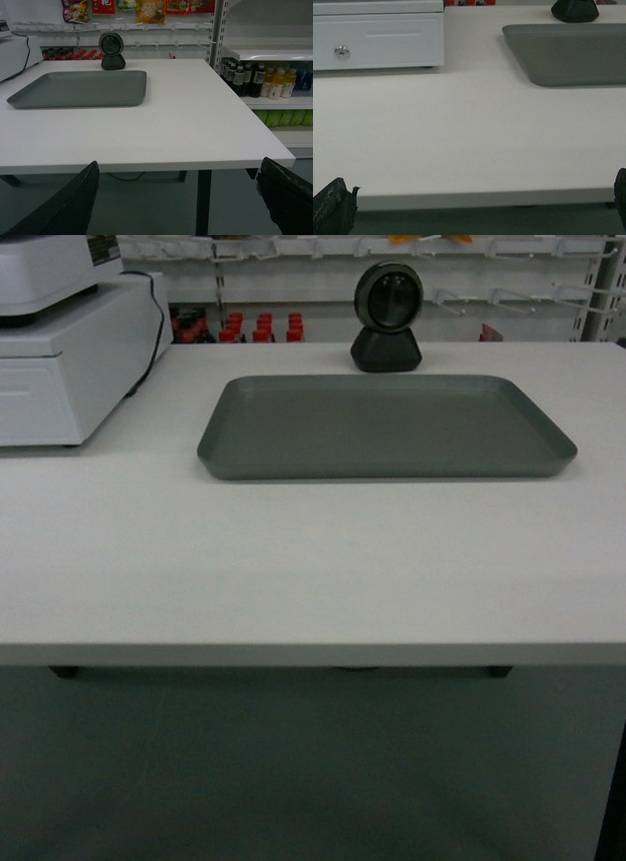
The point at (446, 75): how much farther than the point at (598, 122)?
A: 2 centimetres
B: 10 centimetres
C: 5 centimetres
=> B
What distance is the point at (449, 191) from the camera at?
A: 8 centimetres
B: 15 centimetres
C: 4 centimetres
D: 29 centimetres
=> D
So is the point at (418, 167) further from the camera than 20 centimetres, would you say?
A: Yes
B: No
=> A
